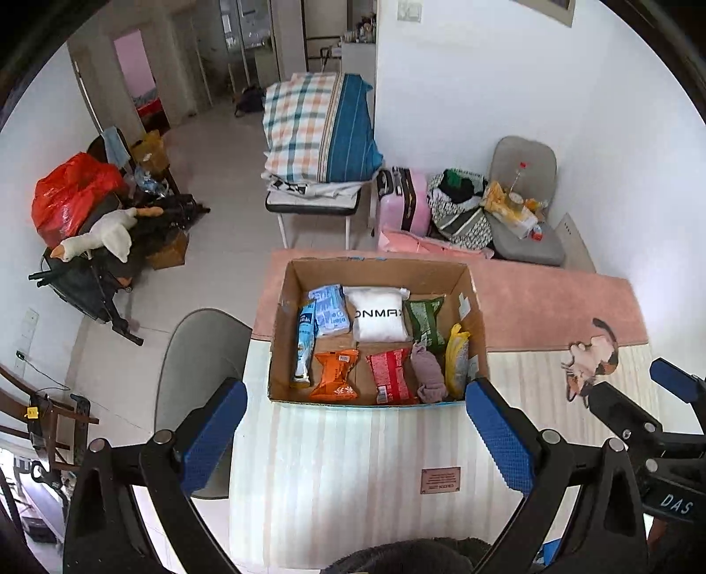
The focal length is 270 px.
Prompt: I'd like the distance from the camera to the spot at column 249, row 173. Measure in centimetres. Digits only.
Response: 202.8

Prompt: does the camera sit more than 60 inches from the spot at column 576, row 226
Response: no

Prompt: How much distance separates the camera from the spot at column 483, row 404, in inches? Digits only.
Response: 3.6

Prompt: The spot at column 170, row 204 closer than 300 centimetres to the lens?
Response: yes

